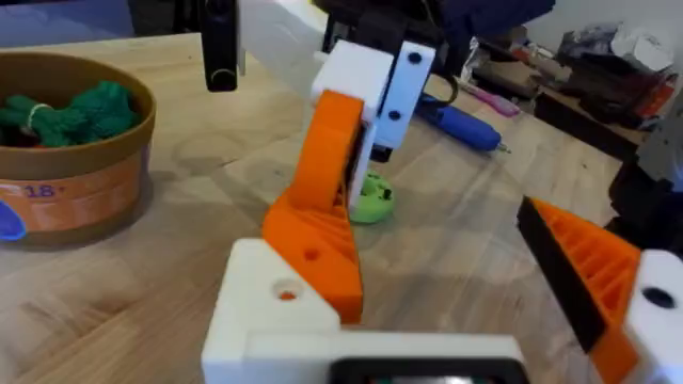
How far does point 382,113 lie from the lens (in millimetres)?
239

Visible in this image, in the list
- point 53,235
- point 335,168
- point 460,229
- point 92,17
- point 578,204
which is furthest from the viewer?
point 92,17

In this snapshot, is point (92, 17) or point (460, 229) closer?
point (460, 229)

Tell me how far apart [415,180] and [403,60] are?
0.328 meters

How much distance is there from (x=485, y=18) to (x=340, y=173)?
0.205 metres

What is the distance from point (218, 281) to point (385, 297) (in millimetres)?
147

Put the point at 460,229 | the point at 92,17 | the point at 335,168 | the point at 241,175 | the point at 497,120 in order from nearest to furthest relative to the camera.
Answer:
the point at 335,168, the point at 241,175, the point at 460,229, the point at 497,120, the point at 92,17

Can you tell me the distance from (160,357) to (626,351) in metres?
0.253

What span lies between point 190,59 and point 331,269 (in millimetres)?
570

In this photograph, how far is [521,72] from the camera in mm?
1505

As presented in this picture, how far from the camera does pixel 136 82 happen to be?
31.8 cm

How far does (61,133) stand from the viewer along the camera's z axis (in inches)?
10.14

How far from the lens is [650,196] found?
38.2 centimetres

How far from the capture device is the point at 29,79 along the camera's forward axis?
0.309 m

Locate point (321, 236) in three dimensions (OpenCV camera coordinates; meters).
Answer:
(-0.006, 0.016, 0.152)

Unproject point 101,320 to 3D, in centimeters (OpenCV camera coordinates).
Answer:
(-15.9, 8.4, 26.1)

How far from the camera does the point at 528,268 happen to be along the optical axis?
45.5cm

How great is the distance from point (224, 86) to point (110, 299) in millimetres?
191

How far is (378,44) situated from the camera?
216 mm

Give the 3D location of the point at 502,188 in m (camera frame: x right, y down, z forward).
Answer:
(0.249, -0.012, 0.591)

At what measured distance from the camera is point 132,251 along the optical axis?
0.310m
